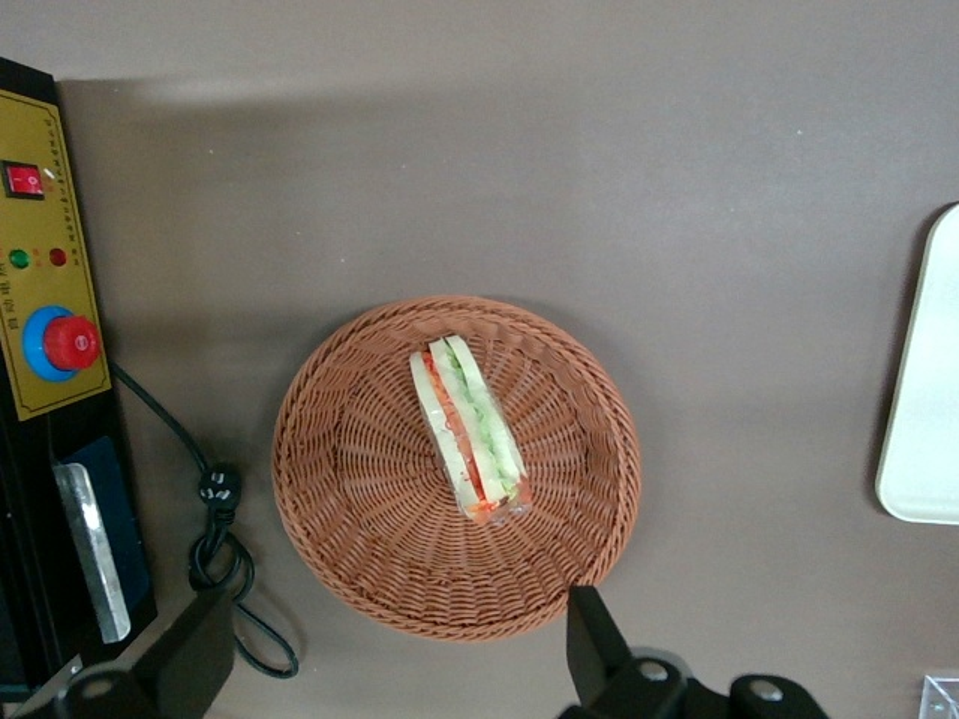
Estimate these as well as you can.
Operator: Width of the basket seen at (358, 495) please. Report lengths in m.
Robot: 0.289 m
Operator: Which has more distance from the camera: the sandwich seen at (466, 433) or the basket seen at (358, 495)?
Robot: the basket
